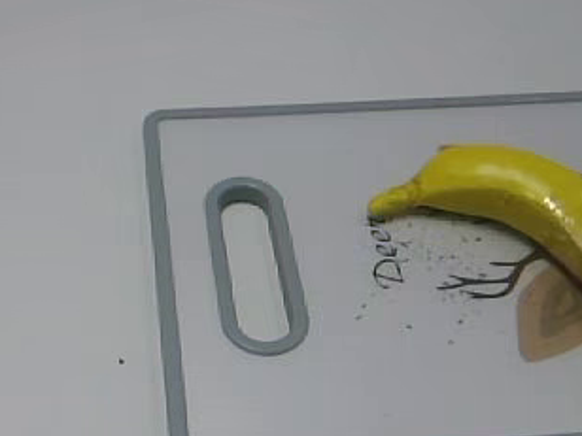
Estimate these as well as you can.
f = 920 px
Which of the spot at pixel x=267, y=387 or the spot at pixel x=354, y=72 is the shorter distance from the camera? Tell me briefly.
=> The spot at pixel x=267, y=387, it seems.
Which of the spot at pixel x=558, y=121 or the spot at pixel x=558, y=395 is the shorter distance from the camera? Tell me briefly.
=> The spot at pixel x=558, y=395, it seems.
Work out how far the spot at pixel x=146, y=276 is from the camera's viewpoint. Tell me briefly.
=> About 44.8 cm from the camera.
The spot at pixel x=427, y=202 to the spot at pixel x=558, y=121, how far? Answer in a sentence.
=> I'd say 11.8 cm.
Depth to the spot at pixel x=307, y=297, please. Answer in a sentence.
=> It's roughly 44.1 cm from the lens.
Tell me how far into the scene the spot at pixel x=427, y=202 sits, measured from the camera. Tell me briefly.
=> Somewhere near 47.3 cm.
